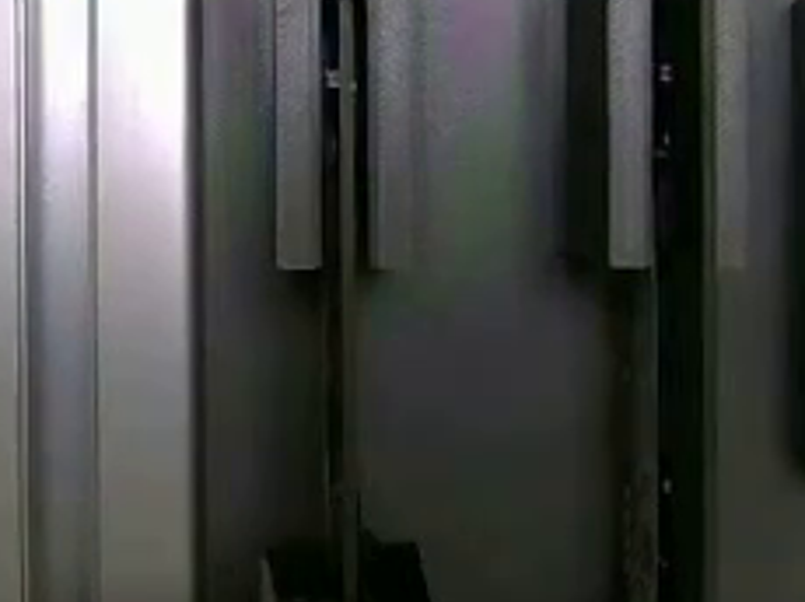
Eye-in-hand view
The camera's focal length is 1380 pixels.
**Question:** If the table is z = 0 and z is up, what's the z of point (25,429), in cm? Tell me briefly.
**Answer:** Measured up from the table, point (25,429) is at 0.0 centimetres.

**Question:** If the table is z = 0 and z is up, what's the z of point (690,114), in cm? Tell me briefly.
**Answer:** Measured up from the table, point (690,114) is at 3.1 centimetres.

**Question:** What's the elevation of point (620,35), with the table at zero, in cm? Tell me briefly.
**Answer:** Point (620,35) is 3.0 centimetres above the table.

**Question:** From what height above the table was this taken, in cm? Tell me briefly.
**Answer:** The camera is 18.1 centimetres above the table.

